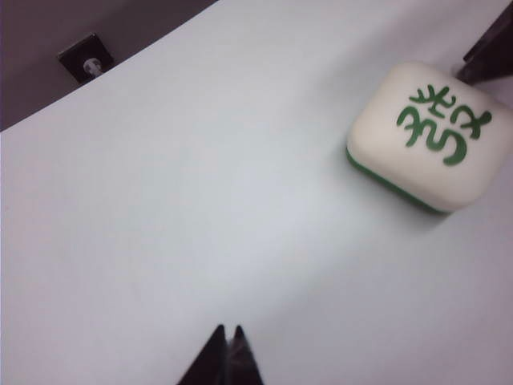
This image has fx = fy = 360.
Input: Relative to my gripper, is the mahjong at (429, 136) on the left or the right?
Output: Right, no doubt.
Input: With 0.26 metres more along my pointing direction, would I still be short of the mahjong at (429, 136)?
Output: No.
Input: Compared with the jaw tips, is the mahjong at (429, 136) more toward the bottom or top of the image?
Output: The mahjong at (429, 136) is nearer the top of the image than the jaw tips.
